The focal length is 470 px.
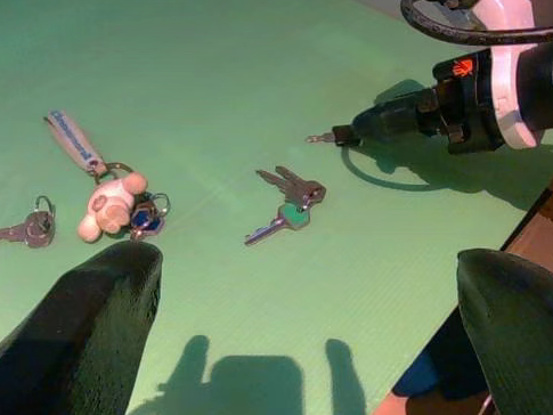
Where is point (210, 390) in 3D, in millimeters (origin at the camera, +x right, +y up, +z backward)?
(-37, -102, -252)

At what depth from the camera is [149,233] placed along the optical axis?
0.306m

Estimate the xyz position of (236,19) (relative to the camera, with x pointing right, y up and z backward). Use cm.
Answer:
(-4.0, 18.5, -46.4)

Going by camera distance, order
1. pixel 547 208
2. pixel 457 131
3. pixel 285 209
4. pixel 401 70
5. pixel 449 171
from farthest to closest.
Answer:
pixel 547 208
pixel 401 70
pixel 449 171
pixel 285 209
pixel 457 131

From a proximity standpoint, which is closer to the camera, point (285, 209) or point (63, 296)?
point (63, 296)

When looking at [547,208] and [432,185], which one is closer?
[432,185]

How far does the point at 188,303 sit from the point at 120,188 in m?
0.087

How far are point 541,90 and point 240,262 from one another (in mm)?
199

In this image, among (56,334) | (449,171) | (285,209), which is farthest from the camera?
(449,171)

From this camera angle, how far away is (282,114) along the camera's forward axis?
1.261 ft

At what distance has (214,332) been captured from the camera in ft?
0.891

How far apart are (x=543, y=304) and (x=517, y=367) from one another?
1.3 centimetres

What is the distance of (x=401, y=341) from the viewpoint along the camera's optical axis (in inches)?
10.95

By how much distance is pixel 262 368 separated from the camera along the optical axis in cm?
26.2

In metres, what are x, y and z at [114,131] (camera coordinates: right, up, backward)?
(-0.127, 0.059, -0.362)

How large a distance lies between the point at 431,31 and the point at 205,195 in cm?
18.3

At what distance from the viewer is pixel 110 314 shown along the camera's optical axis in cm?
7.2

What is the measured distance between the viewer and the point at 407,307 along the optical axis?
292 mm

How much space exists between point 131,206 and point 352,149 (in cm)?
17.3

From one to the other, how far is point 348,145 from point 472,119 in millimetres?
111

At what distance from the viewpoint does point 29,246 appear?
29.5cm

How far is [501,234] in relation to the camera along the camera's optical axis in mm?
329

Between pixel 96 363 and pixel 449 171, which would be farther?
pixel 449 171
